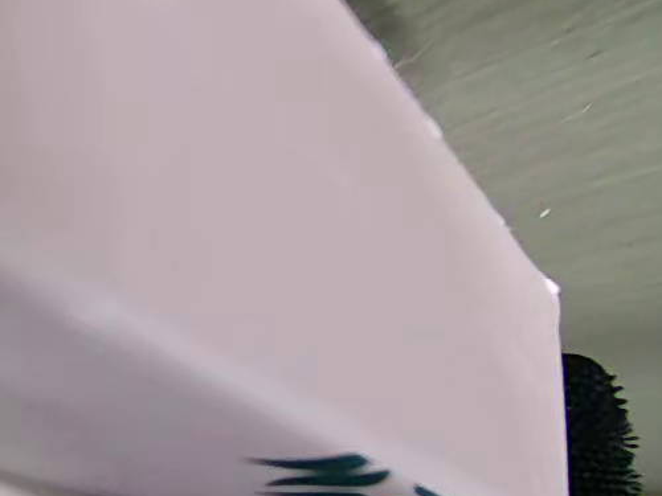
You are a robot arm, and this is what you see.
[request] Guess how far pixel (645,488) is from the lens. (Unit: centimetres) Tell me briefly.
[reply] Looks like 37.0 cm.
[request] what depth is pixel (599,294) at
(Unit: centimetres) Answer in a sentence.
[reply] It's 20.7 cm away.
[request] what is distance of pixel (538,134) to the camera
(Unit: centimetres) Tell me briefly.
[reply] About 15.5 cm from the camera.
